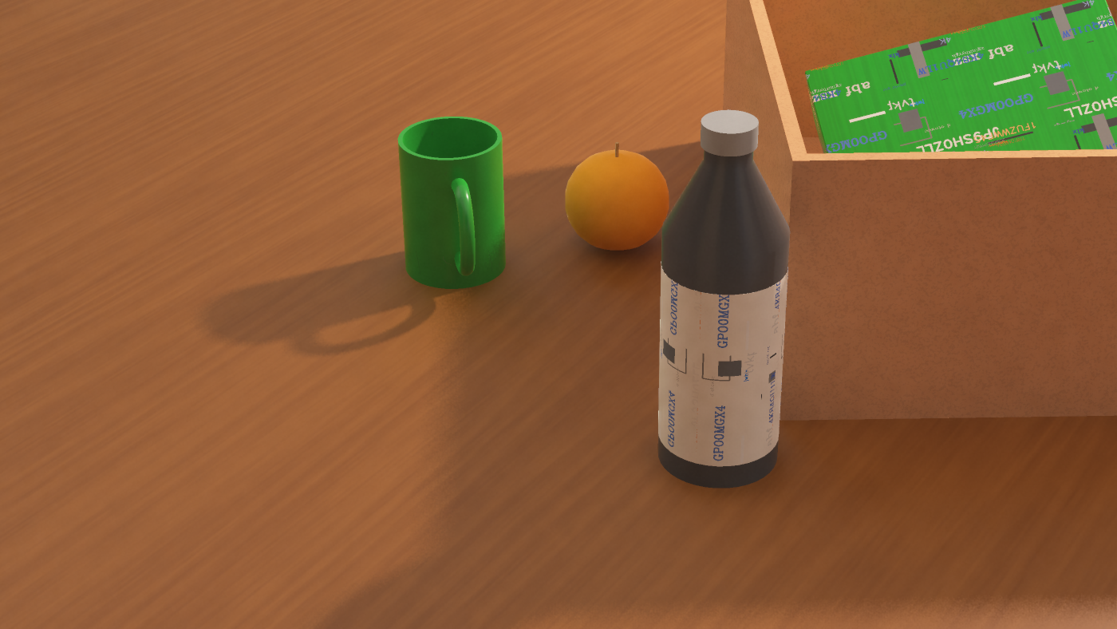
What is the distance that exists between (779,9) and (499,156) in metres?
0.290

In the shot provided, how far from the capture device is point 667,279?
100.1 centimetres

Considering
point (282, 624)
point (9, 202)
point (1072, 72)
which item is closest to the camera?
point (282, 624)

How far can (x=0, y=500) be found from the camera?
104.2 centimetres

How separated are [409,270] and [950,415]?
0.379 metres

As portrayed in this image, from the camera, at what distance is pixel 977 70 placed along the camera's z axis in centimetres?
121.4

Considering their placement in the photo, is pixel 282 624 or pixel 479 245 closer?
pixel 282 624

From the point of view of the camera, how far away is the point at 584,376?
1.148 meters

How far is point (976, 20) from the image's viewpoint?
1.392 meters

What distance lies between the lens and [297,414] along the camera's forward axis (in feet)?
3.657

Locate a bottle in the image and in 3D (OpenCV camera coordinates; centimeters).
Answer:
(723, 314), at (8.8, 0.0, 98.7)

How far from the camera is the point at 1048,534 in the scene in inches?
39.51

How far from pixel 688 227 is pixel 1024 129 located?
12.36 inches

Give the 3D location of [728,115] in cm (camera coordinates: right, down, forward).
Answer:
(8.9, -10.5, 97.5)

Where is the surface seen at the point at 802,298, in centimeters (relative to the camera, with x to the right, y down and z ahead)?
(13.9, -0.9, 106.1)

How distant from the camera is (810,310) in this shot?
1.065 m

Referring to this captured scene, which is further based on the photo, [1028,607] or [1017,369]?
[1017,369]

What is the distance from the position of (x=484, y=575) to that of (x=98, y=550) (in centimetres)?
21.1
